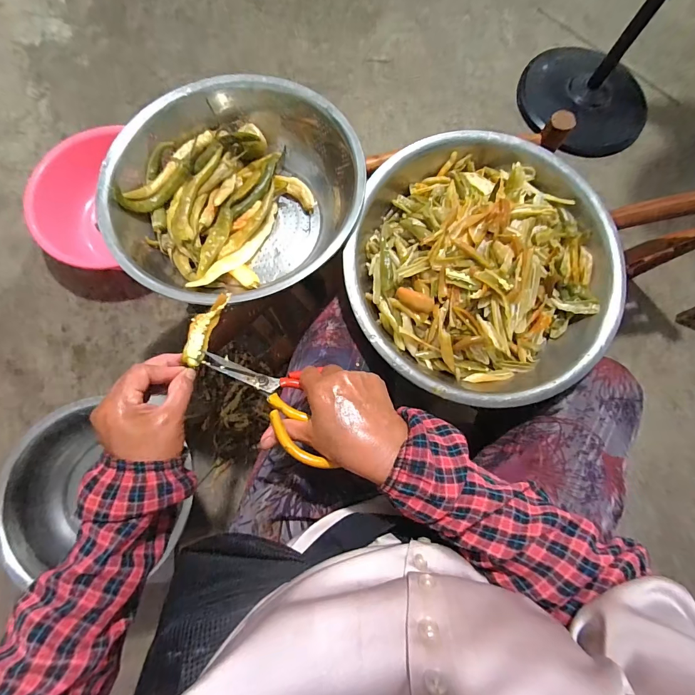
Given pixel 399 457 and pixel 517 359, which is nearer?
pixel 399 457

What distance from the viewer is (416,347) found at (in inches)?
18.94

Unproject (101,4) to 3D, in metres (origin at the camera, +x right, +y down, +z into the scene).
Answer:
(-0.819, -1.142, 1.202)

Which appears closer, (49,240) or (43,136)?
(49,240)

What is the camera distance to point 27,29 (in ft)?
3.746

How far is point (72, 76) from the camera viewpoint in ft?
3.616

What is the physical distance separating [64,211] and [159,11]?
893mm

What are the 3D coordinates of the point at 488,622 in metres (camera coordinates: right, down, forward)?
(0.085, 0.165, 0.218)

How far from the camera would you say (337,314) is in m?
0.484

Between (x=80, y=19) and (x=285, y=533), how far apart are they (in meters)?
1.691

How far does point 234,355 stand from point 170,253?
39.1 cm

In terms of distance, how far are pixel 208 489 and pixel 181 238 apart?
0.563 metres

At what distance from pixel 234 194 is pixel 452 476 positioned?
48.1cm

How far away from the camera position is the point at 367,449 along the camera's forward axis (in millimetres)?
309

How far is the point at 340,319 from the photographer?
48.0 centimetres

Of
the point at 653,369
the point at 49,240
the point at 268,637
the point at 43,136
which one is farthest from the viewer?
the point at 43,136

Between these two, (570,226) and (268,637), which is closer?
(268,637)

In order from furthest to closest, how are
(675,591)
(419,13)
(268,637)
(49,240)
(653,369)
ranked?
(419,13) → (653,369) → (49,240) → (675,591) → (268,637)

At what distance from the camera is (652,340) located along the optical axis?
0.954m

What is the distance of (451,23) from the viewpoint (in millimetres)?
1246

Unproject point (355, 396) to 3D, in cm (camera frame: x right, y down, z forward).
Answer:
(0.7, 4.4, 32.4)

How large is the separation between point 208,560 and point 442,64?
1456mm

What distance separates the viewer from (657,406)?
2.988ft
